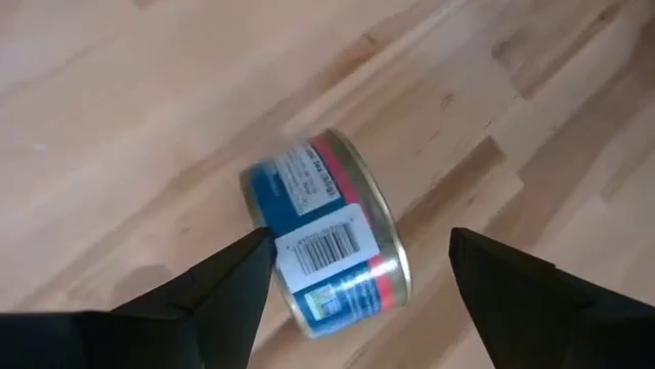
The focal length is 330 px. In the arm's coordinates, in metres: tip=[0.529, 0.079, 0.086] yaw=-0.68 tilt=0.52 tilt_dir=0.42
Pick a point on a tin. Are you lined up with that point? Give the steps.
Tin: pixel (314, 199)
Spot straight below the gripper: (360, 240)
Gap right in the image ≈ -0.016 m
Gap up in the image ≈ 0.014 m
Image right, in the arm's axes = (cos(yaw), sin(yaw)) = (cos(-0.68), sin(-0.68)) = (0.778, -0.629)
Image up, in the arm's axes = (-sin(yaw), cos(yaw)) = (0.629, 0.778)
Move = gap right × image right + gap up × image up = -0.016 × (0.778, -0.629) + 0.014 × (0.629, 0.778) = (-0.004, 0.021) m
New position = tip + move = (0.529, 0.079) + (-0.004, 0.021) = (0.525, 0.100) m
Distance to move = √((-0.004)² + 0.021²) = 0.021 m
Lined up (within 0.02 m)? 0.021 ≥ 0.02, so no
